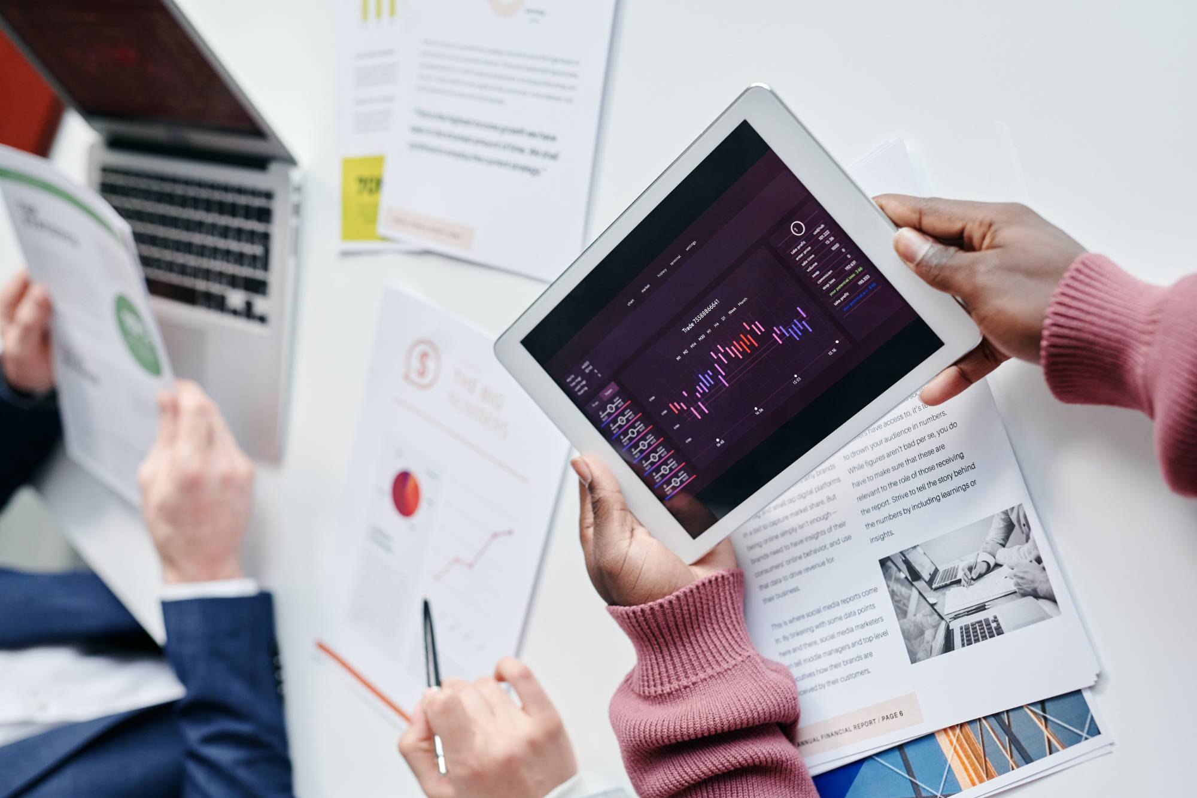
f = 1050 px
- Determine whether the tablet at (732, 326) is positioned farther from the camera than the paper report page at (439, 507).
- no
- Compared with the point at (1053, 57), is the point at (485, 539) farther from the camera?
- yes
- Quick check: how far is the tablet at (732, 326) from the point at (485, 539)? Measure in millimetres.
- 262 mm
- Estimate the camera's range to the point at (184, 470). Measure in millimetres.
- 792 mm
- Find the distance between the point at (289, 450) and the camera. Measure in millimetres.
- 832 mm
